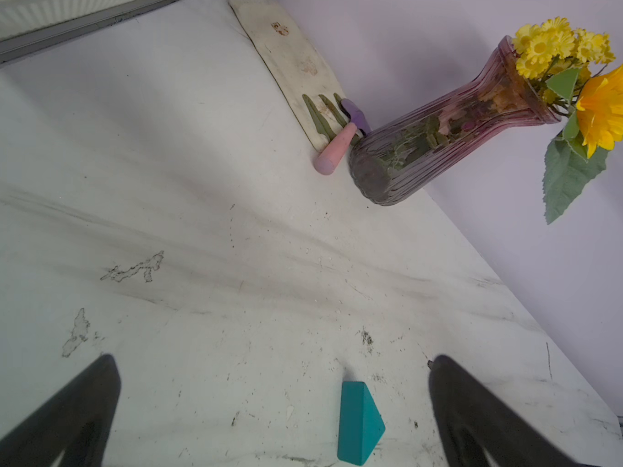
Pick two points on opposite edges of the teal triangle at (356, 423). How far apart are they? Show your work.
Real size ≈ 3.9 cm
Endpoints: (339, 422), (384, 425)
Apparent size = √((384 - 339)² + (425 - 422)²) = 45 px
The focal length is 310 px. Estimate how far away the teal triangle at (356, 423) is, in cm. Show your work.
Depth = focal length × real size / apparent size = 310 × 3.9 / 45 = 26.9 cm
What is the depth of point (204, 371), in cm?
24.0
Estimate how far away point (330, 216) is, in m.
0.39
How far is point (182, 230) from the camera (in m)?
0.27
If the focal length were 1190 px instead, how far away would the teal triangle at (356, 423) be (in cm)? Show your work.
Depth = focal length × real size / apparent size = 1190 × 3.9 / 45 = 103.1 cm
